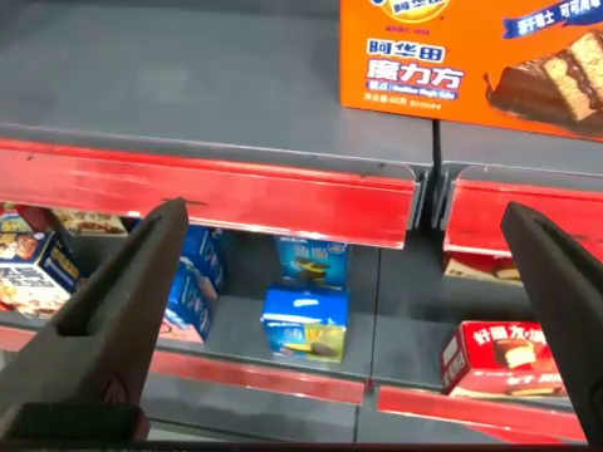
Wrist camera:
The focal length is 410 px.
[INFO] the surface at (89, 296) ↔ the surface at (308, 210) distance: 16 centimetres
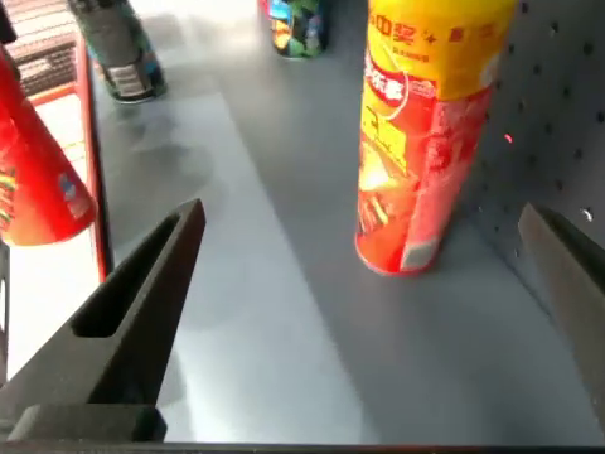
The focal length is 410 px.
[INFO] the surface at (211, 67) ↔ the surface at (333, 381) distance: 40 centimetres
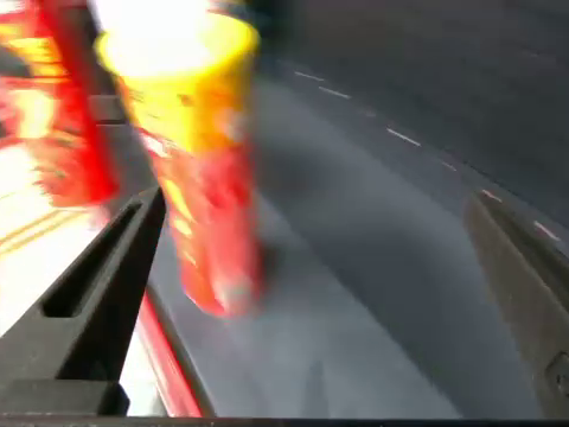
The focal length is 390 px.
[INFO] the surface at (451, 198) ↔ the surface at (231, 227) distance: 27 centimetres
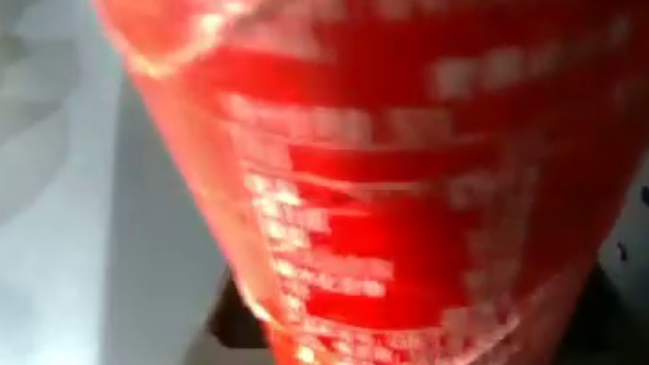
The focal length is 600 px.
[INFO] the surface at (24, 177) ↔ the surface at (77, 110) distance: 4 centimetres
